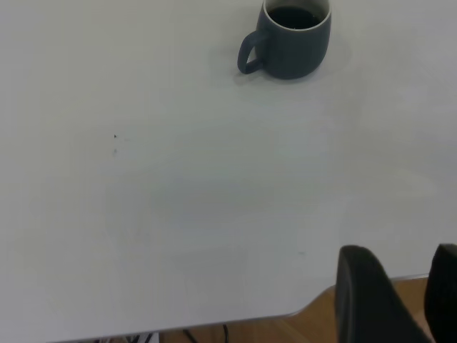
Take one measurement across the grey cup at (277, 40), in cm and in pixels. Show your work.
Real span ~ 10.3 cm
Edge pixels: (243, 40), (328, 40)
Span in pixels = 328 - 243 = 85 px
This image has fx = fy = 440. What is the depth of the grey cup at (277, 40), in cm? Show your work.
Distance = focal length * real span / span in pixels = 440 * 10.3 / 85 = 53.3 cm
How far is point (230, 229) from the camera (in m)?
0.486
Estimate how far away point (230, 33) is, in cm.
60.3
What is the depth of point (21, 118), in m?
0.554
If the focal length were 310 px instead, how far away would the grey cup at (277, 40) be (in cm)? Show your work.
Distance = focal length * real span / span in pixels = 310 * 10.3 / 85 = 37.6 cm
